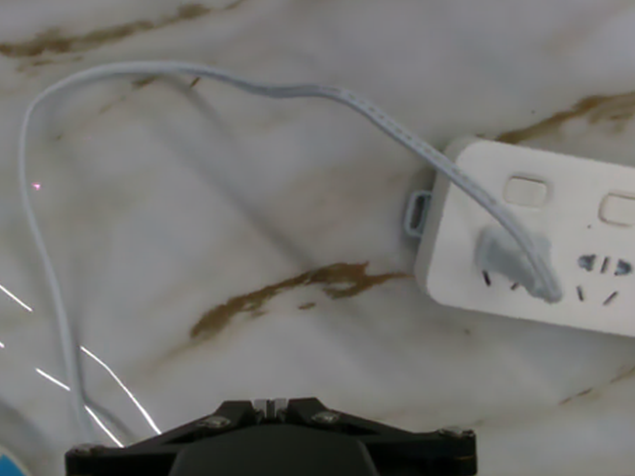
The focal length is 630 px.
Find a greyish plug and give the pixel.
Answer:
(509, 256)

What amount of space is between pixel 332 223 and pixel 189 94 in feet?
0.290

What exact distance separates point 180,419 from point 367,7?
0.707 feet

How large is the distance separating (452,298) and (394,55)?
11.1 cm

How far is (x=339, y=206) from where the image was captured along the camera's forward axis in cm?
29.8

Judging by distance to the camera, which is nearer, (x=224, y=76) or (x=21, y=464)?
(x=224, y=76)

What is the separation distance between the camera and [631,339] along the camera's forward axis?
0.323 m

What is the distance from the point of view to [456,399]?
1.062 feet

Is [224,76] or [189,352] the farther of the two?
[189,352]

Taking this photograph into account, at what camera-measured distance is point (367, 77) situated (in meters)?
0.287

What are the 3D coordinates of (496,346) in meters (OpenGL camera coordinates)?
(0.088, -0.054, -0.319)

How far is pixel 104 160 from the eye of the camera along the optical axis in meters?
0.286

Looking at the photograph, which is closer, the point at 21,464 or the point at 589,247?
the point at 589,247

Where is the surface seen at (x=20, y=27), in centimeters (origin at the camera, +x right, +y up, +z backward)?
(-13.0, 9.2, -27.1)

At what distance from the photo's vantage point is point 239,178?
0.292 meters

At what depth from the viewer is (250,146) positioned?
0.949ft

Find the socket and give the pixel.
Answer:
(589, 256)

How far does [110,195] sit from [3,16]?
8.9 centimetres

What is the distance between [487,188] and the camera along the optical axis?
273mm
